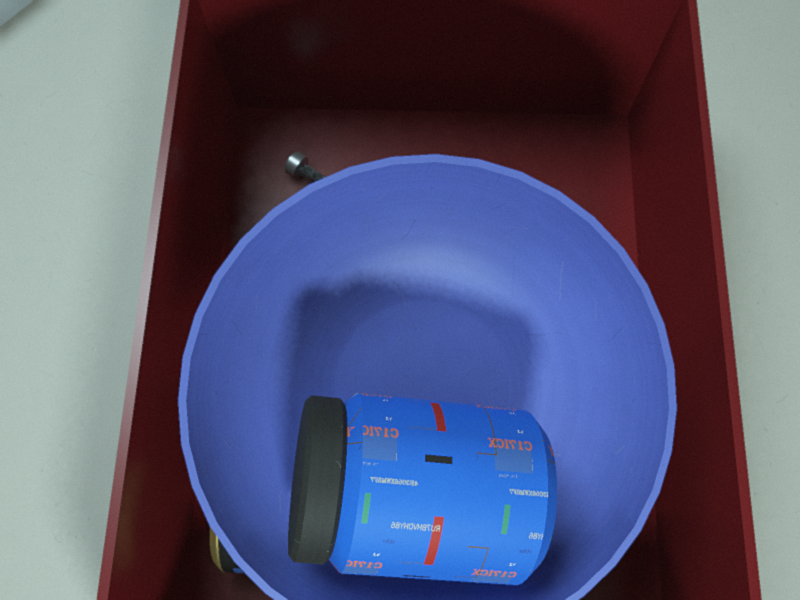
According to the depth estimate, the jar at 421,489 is 0.290 m from the camera.
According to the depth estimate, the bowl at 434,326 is 0.366 m from the camera.
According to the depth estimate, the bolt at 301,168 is 0.498 m from the camera.
